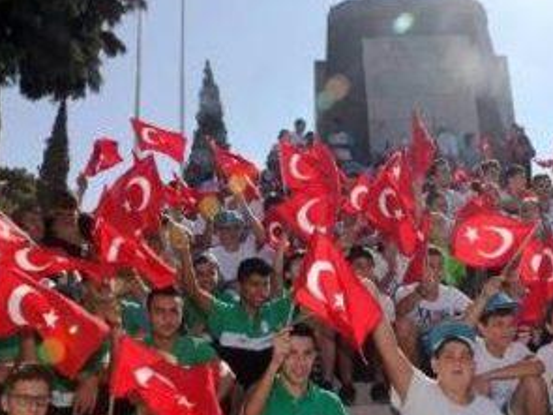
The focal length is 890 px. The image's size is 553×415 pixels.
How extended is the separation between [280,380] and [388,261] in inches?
152

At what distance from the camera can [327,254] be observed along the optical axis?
499 cm

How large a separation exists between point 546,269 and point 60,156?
2116cm

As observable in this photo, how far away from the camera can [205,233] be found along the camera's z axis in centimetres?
1108

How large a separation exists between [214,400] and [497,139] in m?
19.3

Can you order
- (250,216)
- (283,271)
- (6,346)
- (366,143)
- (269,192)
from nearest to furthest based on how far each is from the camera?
(6,346) → (283,271) → (250,216) → (269,192) → (366,143)

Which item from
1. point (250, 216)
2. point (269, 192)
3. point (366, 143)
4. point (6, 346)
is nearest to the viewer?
point (6, 346)

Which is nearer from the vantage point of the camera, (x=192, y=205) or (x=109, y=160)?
(x=109, y=160)

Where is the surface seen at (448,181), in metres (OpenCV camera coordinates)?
(2.46, -0.38, 12.72)

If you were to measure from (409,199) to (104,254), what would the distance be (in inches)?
113

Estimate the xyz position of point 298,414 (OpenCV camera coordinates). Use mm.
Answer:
(125, 1137, 5042)

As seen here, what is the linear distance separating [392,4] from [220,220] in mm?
15671

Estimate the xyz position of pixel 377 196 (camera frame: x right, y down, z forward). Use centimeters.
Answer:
(88, -10, 781)

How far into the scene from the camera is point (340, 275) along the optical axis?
16.2 feet

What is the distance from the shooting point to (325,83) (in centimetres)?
2470

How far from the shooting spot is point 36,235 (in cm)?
722

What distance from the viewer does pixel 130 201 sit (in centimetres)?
737

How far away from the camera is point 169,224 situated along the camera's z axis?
728 centimetres

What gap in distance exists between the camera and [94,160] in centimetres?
934

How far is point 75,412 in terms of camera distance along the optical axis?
5.49 metres

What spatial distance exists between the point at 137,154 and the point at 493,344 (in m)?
3.74

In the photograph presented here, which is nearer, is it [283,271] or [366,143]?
[283,271]

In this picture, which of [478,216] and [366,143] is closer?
[478,216]
